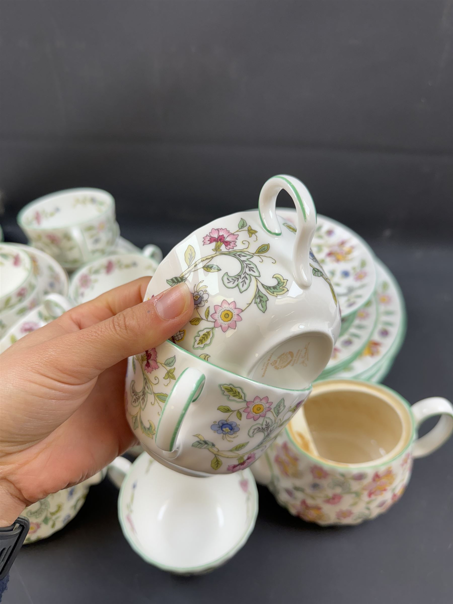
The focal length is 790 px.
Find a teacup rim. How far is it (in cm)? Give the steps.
Location: (236, 374)
Edge pixels: (155, 346), (310, 390)
Size in the image = √((310 − 155)² + (390 − 346)²) = 161 px
Real size ≈ 8.0 cm
Distance = focal length × real size ÷ size in the image = 790 × 8.0 ÷ 161 = 39.3 cm
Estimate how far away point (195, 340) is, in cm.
38.6
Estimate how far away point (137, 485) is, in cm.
51.1
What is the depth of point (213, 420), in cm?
38.8
